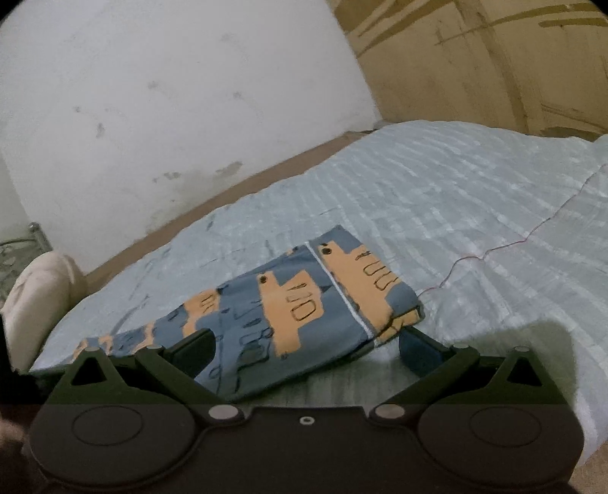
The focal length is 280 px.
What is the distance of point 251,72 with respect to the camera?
114.3 centimetres

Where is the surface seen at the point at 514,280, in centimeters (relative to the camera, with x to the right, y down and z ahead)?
(11.5, 1.1, 12.7)

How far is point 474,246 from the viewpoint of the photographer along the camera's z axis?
6.55 inches

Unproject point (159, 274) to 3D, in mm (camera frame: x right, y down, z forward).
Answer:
(-266, 25, 456)

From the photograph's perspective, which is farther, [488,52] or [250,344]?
[488,52]

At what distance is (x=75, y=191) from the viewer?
4.207 ft

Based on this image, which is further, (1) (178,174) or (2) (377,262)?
(1) (178,174)

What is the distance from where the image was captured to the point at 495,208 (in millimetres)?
183

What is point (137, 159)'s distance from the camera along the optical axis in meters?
1.272

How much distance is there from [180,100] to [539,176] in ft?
4.920

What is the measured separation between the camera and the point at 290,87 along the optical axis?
1.200 metres

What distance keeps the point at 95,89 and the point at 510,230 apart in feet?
6.113

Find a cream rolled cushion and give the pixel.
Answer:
(38, 289)

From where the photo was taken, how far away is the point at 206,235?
18.69 inches

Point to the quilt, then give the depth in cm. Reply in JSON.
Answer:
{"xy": [475, 198], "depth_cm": 21.0}

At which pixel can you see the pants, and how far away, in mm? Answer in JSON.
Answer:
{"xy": [361, 289], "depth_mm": 175}

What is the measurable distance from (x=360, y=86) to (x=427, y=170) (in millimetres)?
1189

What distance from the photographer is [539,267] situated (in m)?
0.123

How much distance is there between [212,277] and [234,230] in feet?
0.421

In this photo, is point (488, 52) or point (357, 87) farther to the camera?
point (357, 87)
